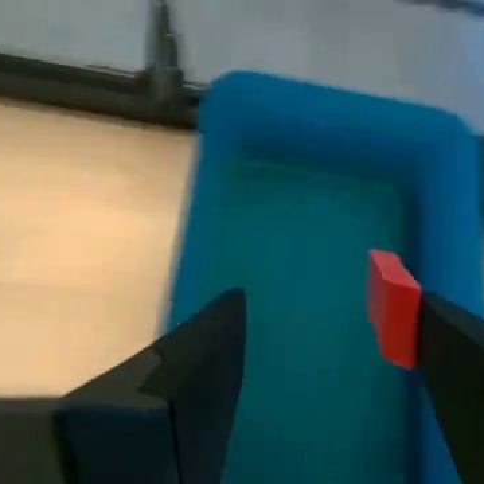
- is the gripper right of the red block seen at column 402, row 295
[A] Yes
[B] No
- B
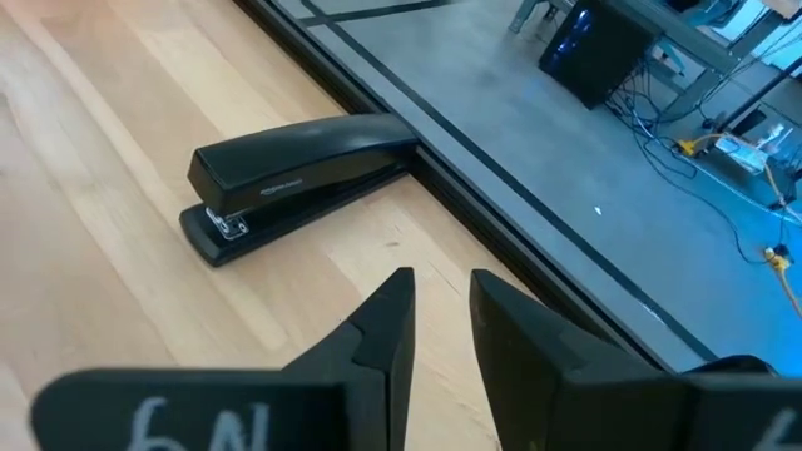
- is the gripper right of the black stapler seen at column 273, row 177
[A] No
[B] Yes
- B
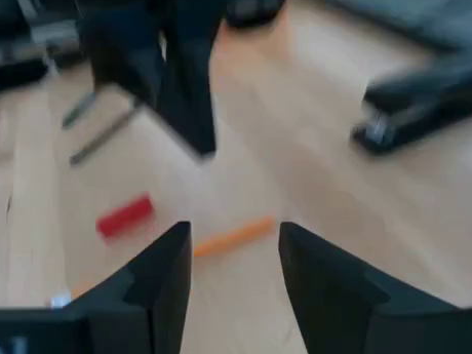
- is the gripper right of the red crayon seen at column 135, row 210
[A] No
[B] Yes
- B
